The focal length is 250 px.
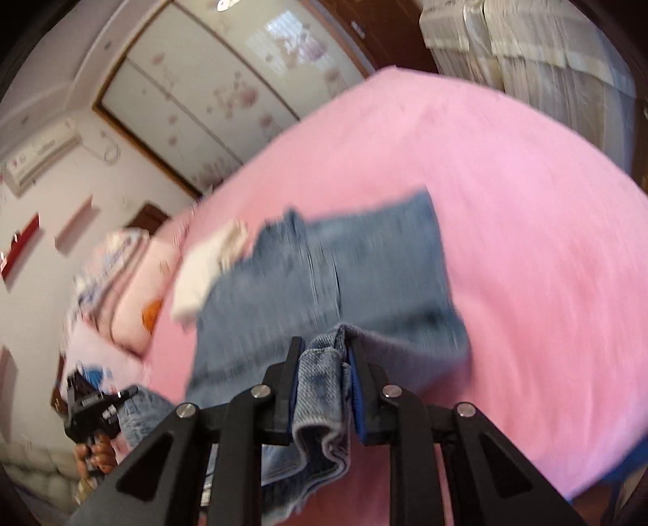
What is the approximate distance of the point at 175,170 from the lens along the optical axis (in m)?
2.117

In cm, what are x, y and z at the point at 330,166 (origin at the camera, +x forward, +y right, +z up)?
(63.4, 1.3, 30.6)

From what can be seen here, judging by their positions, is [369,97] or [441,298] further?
[369,97]

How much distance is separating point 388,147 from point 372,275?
13.87 inches

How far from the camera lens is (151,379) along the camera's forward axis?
0.663 meters

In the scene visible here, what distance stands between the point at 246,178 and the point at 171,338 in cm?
91.7

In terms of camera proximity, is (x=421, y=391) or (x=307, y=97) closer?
(x=421, y=391)

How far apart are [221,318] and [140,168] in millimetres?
2354

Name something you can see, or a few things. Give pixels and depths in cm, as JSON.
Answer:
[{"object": "pink sheet", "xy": [505, 211], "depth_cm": 25.2}, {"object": "pink bed", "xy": [526, 202], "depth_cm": 23.5}, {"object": "jeans", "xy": [324, 259], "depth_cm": 42.2}, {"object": "floral sliding wardrobe", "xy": [211, 92], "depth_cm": 154.7}]

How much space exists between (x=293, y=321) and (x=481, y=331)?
0.272 meters

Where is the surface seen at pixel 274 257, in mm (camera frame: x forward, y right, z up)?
(518, -107, 44)

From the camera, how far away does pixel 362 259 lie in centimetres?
36.5

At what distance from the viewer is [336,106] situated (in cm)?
105.0

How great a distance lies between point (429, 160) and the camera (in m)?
0.392

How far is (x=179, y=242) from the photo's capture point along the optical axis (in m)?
1.421

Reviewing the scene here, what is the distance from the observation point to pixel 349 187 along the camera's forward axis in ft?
1.661

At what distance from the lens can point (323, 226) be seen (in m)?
0.475

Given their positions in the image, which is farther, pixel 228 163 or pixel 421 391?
pixel 228 163
